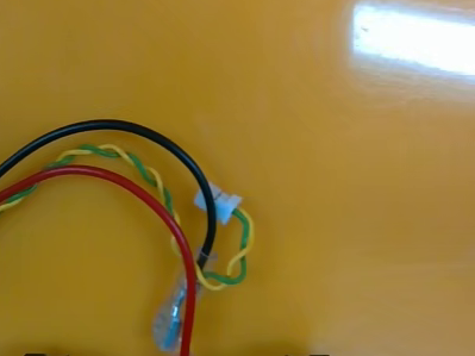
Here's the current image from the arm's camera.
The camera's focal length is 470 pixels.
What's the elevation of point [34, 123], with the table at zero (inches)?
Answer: 0.0 in
